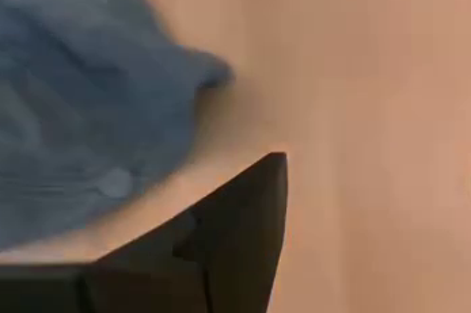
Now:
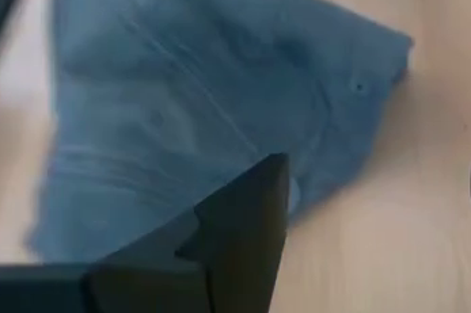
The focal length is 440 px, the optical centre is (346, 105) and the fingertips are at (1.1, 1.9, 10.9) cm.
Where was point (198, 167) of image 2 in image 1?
[48, 165]
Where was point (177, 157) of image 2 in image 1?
[28, 158]
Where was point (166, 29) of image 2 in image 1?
[2, 41]
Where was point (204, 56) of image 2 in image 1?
[45, 65]
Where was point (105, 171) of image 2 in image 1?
out of view
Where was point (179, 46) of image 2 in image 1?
[20, 56]
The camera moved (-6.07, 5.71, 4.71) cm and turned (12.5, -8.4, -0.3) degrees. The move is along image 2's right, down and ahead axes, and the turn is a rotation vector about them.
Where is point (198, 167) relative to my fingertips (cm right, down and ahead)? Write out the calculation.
Same point in image 1: (48, 165)
Lens distortion: small
With the camera's turn undone = (48, 165) rotated by (-12.5, 8.4, 0.3) degrees = (121, 257)
Parallax in y = 257 - 167 = 90 px
Pixels from centre = 257 - 105 = 152 px
Depth = (focal length × move down - pixels from centre × move ahead) / parallax = (440 × 5.71 - 152 × 4.71) / 90 = (2512.4 - 715.92) / 90 = 1796.48 / 90 = 20.0 cm
Right of the camera = (x - centre x) × depth / focal length = (198 - 346) × 20.0 / 440 = -6.7 cm
Down from the camera = (y - centre y) × depth / focal length = (167 - 105) × 20.0 / 440 = 2.8 cm
From the fingertips = (right, down, depth) - fingertips = (-6.7, 2.8, 20.0) - (1.1, 1.9, 10.9) = (-7.8, 0.9, 9.1) cm
Is that point where the fingertips would close? no
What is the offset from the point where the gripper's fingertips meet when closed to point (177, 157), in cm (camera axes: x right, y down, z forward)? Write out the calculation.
Same point in image 1: (28, 158)
Lens distortion: small
With the camera's turn undone = (28, 158) rotated by (-12.5, 8.4, 0.3) degrees = (105, 249)
Parallax in y = 249 - 157 = 92 px
Pixels from centre = 249 - 105 = 144 px
Depth = (focal length × move down - pixels from centre × move ahead) / parallax = (440 × 5.71 - 144 × 4.71) / 92 = (2512.4 - 678.24) / 92 = 1834.16 / 92 = 19.9 cm
Right of the camera = (x - centre x) × depth / focal length = (177 - 346) × 19.9 / 440 = -7.6 cm
Down from the camera = (y - centre y) × depth / focal length = (157 - 105) × 19.9 / 440 = 2.4 cm
From the fingertips = (right, down, depth) - fingertips = (-7.6, 2.4, 19.9) - (1.1, 1.9, 10.9) = (-8.7, 0.5, 9.0) cm
Is that point where the fingertips would close? no
